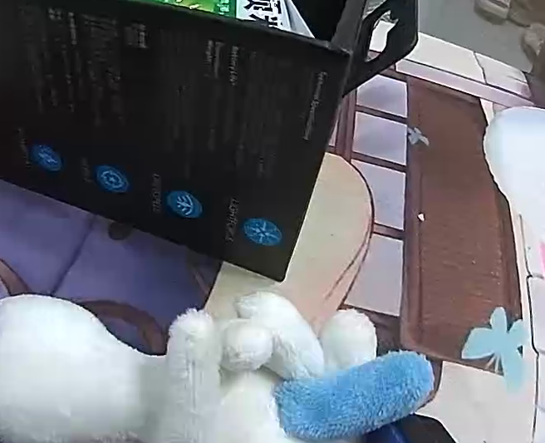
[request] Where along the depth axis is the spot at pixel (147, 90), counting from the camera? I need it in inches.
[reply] 4.3 in
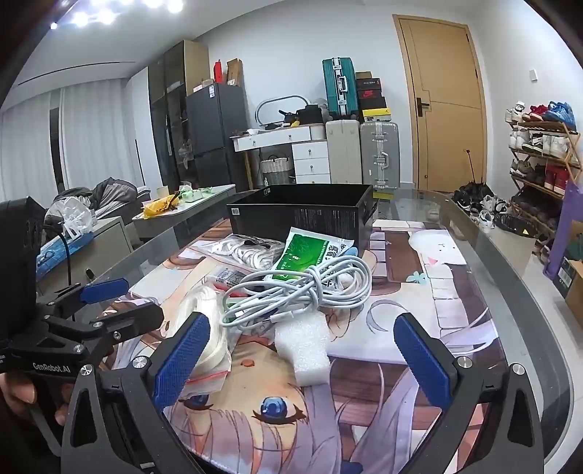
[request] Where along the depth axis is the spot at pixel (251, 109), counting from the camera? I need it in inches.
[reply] 88.8 in
